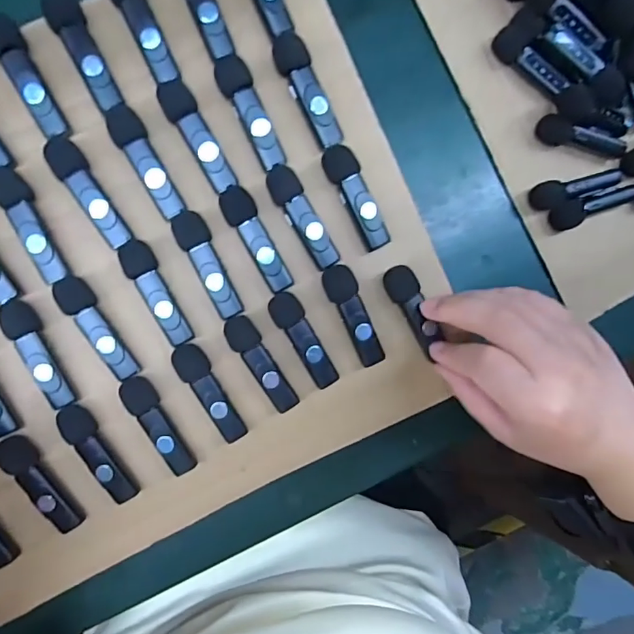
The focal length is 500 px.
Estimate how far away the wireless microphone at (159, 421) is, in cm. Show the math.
Edge pixels: (127, 378), (189, 471)
Physical size across the view ≈ 6.7 cm
Apparent size = √((189 - 127)² + (471 - 378)²) = 112 px
Distance = focal length · physical size / apparent size = 500 · 6.7 / 112 = 29.9 cm
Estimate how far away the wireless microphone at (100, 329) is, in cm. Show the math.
Edge pixels: (63, 278), (126, 379)
Physical size across the view ≈ 6.9 cm
Apparent size = √((126 - 63)² + (379 - 278)²) = 119 px
Distance = focal length · physical size / apparent size = 500 · 6.9 / 119 = 29.0 cm
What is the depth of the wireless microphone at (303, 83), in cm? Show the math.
Edge pixels: (281, 33), (332, 146)
Physical size across the view ≈ 7.2 cm
Apparent size = √((332 - 281)² + (146 - 33)²) = 124 px
Distance = focal length · physical size / apparent size = 500 · 7.2 / 124 = 29.0 cm
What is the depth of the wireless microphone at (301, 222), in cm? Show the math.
Edge pixels: (274, 166), (329, 267)
Physical size across the view ≈ 6.9 cm
Apparent size = √((329 - 274)² + (267 - 166)²) = 115 px
Distance = focal length · physical size / apparent size = 500 · 6.9 / 115 = 30.0 cm
